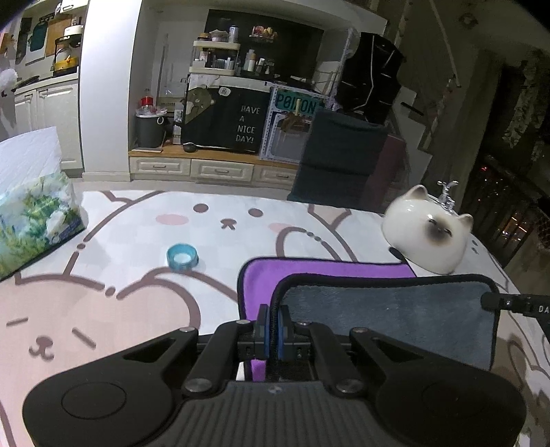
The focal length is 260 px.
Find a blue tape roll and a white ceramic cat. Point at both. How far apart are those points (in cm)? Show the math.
Blue tape roll: at (182, 257), depth ≈ 30.6 cm
White ceramic cat: at (430, 236), depth ≈ 37.9 cm
Difference across the image ≈ 38.1 cm
Depth difference = 37.9 - 30.6 = 7.3 cm
Straight-line distance = √(difference across the image² + depth difference²) = √(38.1² + 7.3²) = 38.8 cm
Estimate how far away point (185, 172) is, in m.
1.843
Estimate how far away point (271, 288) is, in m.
0.300
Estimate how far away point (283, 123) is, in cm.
171.9
